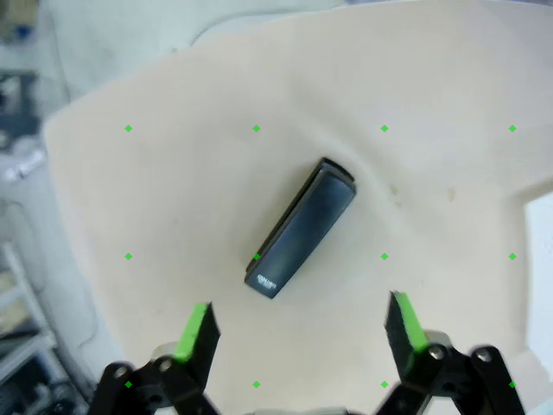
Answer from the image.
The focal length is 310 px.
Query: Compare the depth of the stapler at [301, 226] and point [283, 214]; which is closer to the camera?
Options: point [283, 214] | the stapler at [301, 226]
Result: the stapler at [301, 226]
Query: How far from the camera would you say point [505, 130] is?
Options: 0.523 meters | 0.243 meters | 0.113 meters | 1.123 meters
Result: 0.243 meters
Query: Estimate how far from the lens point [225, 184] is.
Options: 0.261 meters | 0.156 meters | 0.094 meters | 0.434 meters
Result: 0.261 meters
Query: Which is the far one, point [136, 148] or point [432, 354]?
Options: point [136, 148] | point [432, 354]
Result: point [136, 148]
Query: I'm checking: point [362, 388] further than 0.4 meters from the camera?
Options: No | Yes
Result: No
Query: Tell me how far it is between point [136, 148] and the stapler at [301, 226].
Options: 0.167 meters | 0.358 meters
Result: 0.167 meters
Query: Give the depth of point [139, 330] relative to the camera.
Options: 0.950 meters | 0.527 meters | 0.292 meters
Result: 0.292 meters
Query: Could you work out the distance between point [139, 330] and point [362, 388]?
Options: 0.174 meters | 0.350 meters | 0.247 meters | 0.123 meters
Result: 0.247 meters
